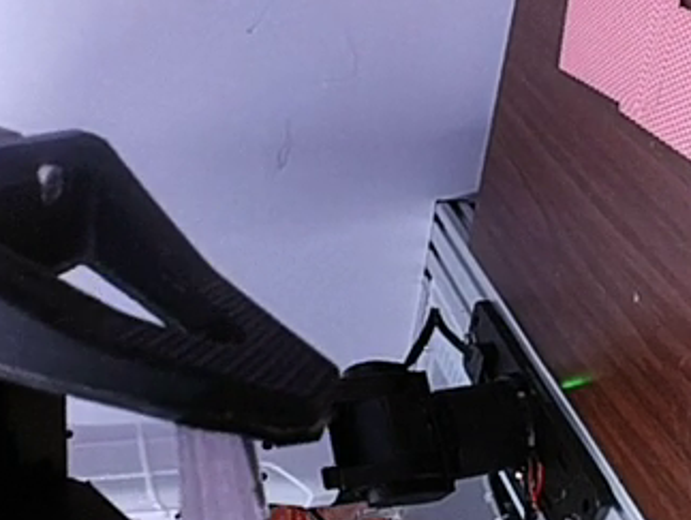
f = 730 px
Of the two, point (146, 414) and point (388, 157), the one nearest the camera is point (146, 414).
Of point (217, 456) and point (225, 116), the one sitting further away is point (225, 116).
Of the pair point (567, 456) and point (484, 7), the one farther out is point (484, 7).
